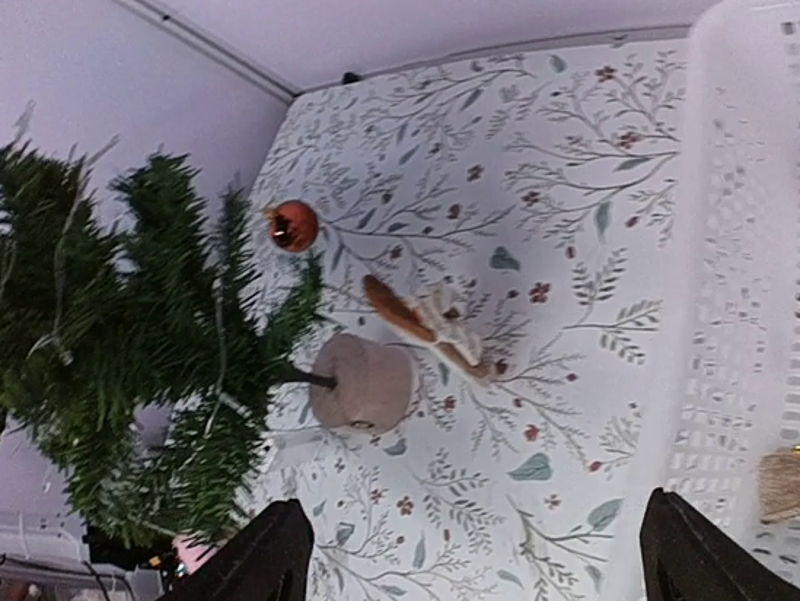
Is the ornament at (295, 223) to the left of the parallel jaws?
Yep
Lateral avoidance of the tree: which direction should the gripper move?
Right
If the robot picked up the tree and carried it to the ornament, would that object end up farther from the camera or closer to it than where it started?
Farther
